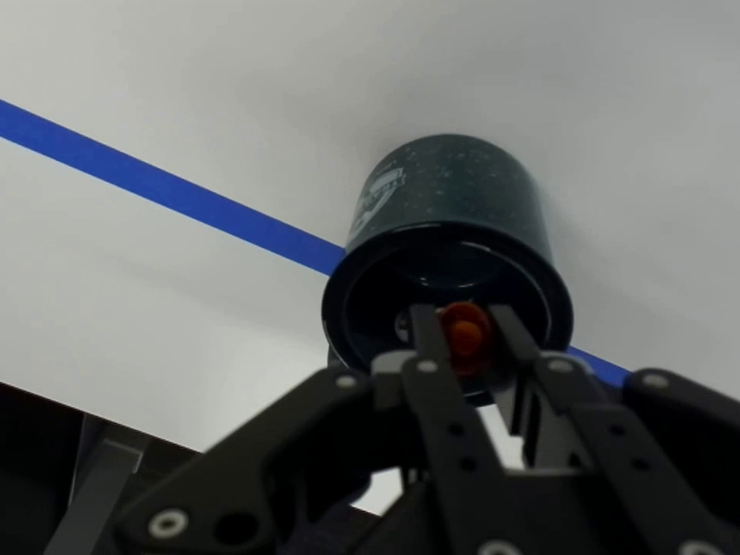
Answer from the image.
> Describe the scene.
A dark, speckled mug lies on its side on a white surface crossed by a blue stripe. A black gripper reaches toward the mug's opening, with a small orange object between its fingers. Beyond the edge of the white surface, the lower left corner is dark.
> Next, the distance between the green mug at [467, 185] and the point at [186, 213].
17.6 cm.
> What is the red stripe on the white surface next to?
The stripe is blue; it's next to the mug.
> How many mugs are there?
One.
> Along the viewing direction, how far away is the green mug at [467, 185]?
22.6 cm.
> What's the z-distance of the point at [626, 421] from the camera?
10.1 cm.
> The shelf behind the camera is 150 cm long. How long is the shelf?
150 cm.
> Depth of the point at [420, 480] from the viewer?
9.9 cm.
